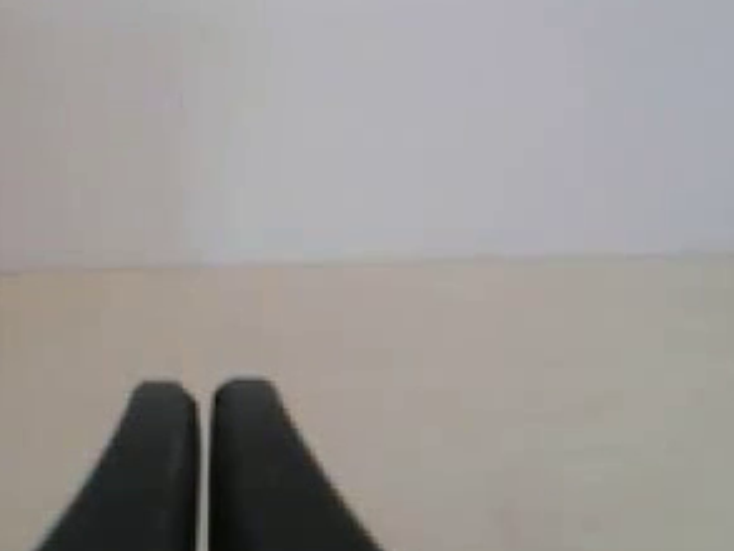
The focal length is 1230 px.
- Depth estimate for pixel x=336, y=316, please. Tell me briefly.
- Roughly 26.0 inches from the viewpoint.
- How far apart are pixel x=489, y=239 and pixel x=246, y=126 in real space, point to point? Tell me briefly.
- 6.1 inches
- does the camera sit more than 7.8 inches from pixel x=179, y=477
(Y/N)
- N
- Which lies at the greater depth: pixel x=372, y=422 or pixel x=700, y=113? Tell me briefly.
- The farther one is pixel x=700, y=113.
